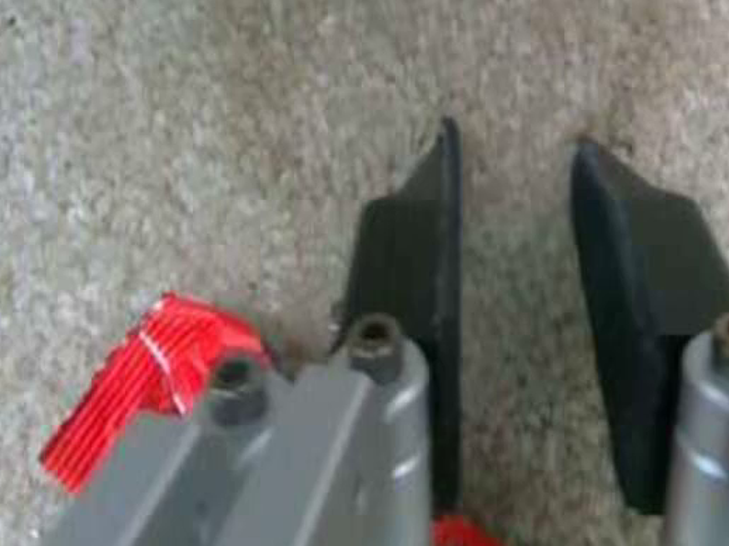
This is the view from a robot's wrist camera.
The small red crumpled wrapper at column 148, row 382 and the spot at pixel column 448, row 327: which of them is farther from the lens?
The farther one is the small red crumpled wrapper at column 148, row 382.
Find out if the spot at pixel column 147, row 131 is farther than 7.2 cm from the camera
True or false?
True.
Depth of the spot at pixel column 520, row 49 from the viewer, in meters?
Roughly 0.124 m from the viewpoint.
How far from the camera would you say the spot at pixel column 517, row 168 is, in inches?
About 4.8 in from the camera.
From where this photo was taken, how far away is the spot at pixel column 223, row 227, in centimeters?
12.9 cm or so.
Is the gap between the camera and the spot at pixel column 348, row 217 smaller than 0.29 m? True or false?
True.
